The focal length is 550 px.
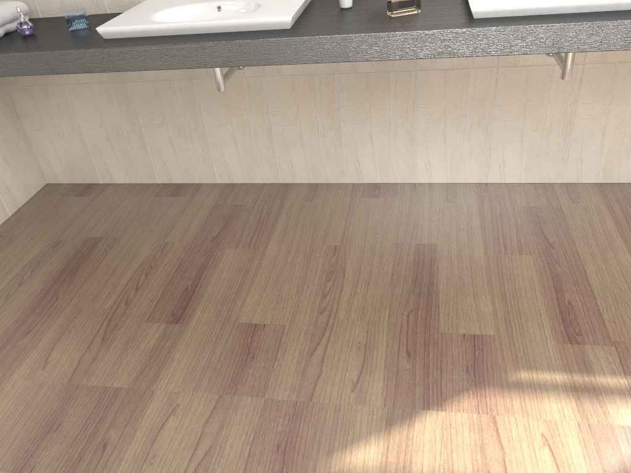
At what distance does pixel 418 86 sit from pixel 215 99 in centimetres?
85

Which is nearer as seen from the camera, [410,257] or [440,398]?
[440,398]

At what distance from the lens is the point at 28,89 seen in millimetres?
2449

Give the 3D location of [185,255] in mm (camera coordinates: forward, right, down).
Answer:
(2116, -502, 73)

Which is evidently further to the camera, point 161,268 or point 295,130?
point 295,130

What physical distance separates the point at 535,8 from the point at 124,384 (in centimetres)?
161

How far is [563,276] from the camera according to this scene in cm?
181

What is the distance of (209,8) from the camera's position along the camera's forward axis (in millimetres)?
2000

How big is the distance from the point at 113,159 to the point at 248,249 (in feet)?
3.10

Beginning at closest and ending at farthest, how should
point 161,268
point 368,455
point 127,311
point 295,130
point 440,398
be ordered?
point 368,455
point 440,398
point 127,311
point 161,268
point 295,130

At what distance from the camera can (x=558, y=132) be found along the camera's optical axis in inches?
85.3

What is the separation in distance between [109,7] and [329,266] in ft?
4.45

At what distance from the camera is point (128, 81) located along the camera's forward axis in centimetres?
235

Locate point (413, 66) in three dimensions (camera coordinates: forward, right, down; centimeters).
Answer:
(211, 38, -66)

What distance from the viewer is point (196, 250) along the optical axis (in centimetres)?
214

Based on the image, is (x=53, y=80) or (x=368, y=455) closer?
(x=368, y=455)

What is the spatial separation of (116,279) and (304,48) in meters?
1.09

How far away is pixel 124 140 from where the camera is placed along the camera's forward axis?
8.27 ft

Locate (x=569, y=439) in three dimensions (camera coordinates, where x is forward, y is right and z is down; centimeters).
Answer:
(133, 62, 49)

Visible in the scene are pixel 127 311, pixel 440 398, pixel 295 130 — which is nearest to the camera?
pixel 440 398

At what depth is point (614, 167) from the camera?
2.21m

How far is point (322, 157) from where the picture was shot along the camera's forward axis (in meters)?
2.40

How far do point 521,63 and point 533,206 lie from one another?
0.55m
